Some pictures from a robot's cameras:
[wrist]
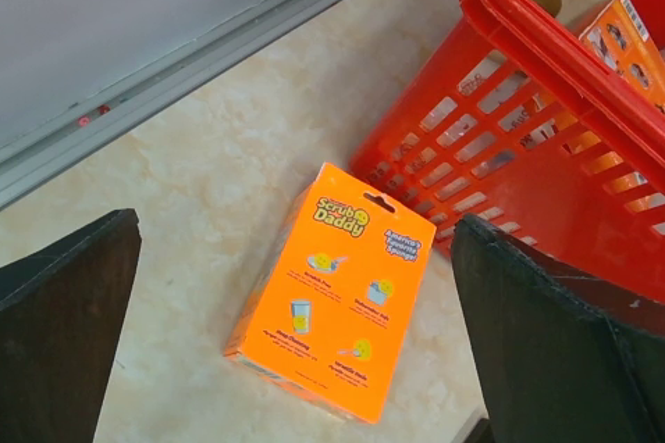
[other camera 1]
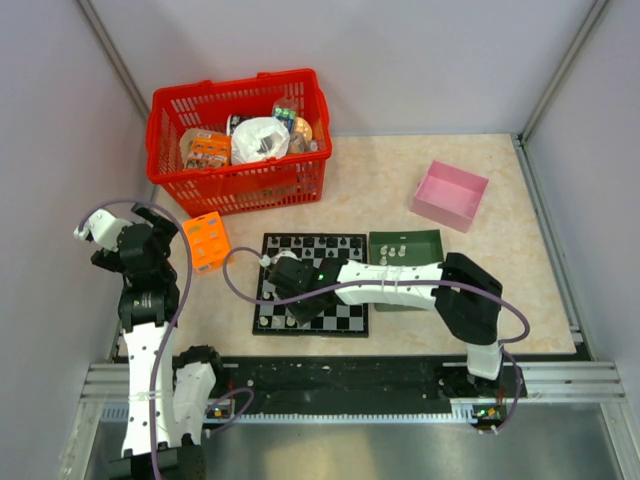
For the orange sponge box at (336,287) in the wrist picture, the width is 10.3cm.
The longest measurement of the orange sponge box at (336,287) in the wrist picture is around 15.3cm.
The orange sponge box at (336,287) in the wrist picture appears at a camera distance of 36.8cm.
